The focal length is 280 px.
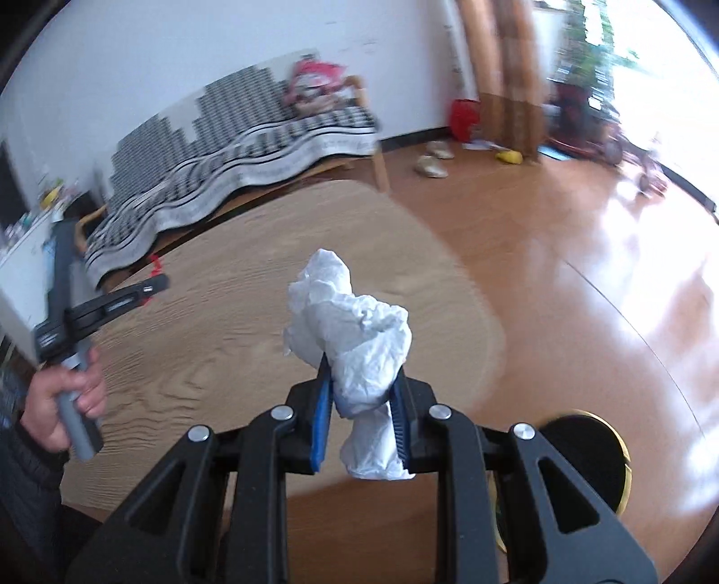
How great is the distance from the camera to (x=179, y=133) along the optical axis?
1167 millimetres

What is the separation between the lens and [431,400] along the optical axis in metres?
0.09

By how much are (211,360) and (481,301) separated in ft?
0.98

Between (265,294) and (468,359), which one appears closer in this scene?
(468,359)

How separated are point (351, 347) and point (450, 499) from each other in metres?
0.07

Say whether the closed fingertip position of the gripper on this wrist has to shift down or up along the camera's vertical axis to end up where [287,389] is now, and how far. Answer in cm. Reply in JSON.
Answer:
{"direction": "down", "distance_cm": 5.0}

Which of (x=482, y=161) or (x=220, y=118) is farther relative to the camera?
(x=482, y=161)

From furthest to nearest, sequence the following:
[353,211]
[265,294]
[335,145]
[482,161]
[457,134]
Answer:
1. [457,134]
2. [482,161]
3. [335,145]
4. [353,211]
5. [265,294]

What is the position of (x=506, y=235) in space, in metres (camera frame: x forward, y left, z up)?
(0.977, -0.583, 0.236)

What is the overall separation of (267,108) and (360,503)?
5.957 feet

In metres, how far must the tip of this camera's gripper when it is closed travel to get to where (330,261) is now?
0.06

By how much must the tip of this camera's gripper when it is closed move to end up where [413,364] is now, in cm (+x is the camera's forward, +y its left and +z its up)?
(9.7, -4.4, -2.3)

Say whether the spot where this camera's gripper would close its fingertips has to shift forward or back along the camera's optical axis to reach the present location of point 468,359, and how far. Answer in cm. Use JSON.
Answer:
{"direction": "forward", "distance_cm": 8.8}

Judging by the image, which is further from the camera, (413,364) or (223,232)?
(223,232)

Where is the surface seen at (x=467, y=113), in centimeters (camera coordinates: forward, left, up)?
(169.6, -83.6, 141.8)

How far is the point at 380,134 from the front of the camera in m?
1.83

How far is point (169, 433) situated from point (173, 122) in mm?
1761

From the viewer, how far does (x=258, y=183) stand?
3.427 feet

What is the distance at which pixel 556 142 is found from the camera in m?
1.51

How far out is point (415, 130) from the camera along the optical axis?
187.4 centimetres

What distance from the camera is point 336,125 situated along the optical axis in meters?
1.02

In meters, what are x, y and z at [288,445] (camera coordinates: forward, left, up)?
(0.068, 0.021, -0.043)

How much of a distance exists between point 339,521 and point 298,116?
69.43 inches

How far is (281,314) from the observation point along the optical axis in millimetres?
302

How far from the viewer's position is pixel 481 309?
24.8cm

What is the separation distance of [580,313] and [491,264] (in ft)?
1.21

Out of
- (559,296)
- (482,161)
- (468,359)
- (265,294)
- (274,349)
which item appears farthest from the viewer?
(482,161)
